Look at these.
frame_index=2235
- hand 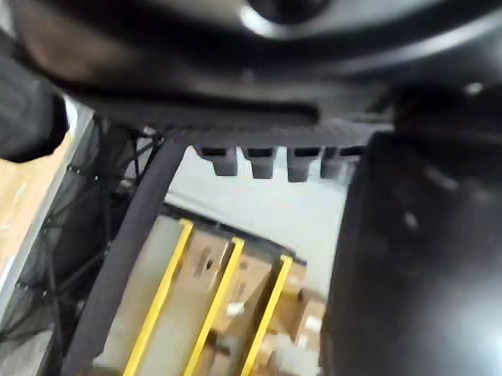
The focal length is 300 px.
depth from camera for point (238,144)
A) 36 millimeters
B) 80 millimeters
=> B) 80 millimeters
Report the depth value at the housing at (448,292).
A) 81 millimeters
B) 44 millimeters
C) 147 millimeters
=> B) 44 millimeters
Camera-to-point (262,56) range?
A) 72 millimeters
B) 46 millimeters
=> B) 46 millimeters
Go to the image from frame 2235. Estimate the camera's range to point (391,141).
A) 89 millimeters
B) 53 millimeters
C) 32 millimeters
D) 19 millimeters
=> B) 53 millimeters
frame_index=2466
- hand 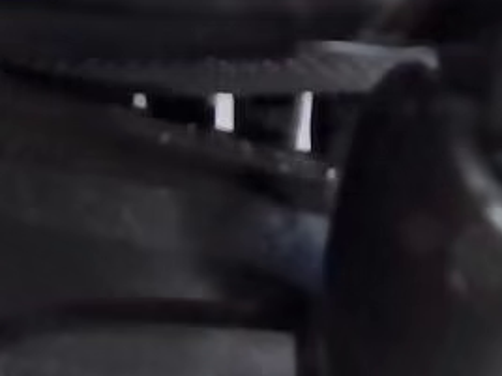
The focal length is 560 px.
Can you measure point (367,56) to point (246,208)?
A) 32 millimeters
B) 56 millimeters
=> A) 32 millimeters
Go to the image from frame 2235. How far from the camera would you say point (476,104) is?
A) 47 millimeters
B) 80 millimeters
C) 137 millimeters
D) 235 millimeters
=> A) 47 millimeters
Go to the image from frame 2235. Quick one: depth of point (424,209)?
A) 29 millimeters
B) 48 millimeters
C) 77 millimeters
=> B) 48 millimeters
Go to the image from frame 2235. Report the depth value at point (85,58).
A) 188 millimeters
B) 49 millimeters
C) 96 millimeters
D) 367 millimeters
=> B) 49 millimeters
